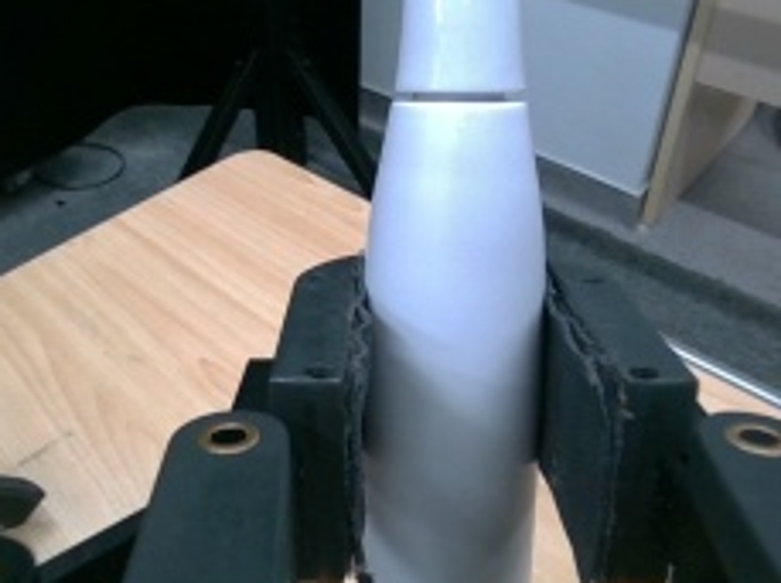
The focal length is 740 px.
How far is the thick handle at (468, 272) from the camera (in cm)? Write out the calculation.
True span: about 2.2 cm
Edges: (366, 271), (543, 274)
Span in the image = sqrt((543 - 366)^2 + (274 - 271)^2) = 177 px
Distance from the camera = focal length * true span / span in the image = 740 * 2.2 / 177 = 9.2 cm
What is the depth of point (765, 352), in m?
1.237
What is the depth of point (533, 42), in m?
1.446
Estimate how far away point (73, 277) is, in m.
0.487
